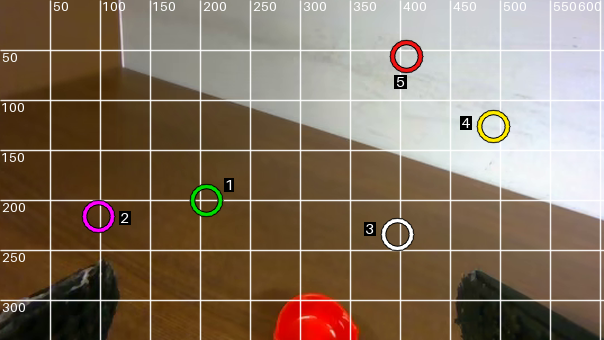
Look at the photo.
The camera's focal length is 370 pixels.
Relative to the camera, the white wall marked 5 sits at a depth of 0.556 metres.
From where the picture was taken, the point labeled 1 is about 0.406 metres away.
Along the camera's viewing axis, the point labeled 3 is 0.428 metres out.
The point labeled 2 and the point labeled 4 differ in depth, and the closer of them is the point labeled 2.
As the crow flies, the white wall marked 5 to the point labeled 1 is 0.370 metres.
